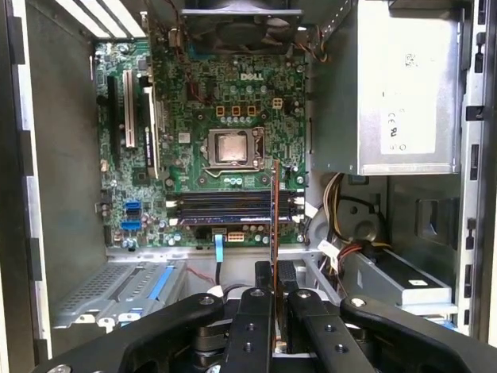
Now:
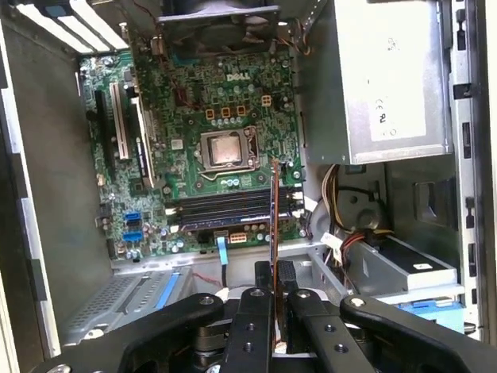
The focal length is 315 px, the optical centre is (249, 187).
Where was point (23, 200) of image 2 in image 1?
[28, 178]
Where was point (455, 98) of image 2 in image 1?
[467, 119]
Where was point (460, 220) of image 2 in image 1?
[460, 240]
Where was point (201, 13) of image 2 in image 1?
[225, 9]
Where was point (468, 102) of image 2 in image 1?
[480, 125]
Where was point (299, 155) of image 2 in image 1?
[304, 161]
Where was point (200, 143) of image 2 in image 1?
[207, 139]
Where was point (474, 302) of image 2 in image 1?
[466, 323]
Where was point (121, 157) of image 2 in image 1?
[128, 145]
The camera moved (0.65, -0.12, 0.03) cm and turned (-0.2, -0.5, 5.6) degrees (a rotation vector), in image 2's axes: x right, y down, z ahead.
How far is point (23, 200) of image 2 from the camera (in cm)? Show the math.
In image 1: (28, 178)
Lens distortion: small
Without the rotation = (28, 178) rotated by (0.2, 0.5, -5.6) degrees = (32, 198)
Parallax in x = 32 - 23 = 9 px, too small to triangulate
Depth by eye: about 22.2 cm
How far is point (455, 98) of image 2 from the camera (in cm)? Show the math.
In image 1: (467, 119)
Lens distortion: small
Without the rotation = (467, 119) rotated by (0.2, 0.5, -5.6) degrees = (463, 96)
Parallax in x = 463 - 455 = 8 px, too small to triangulate
Depth by eye: about 22.8 cm
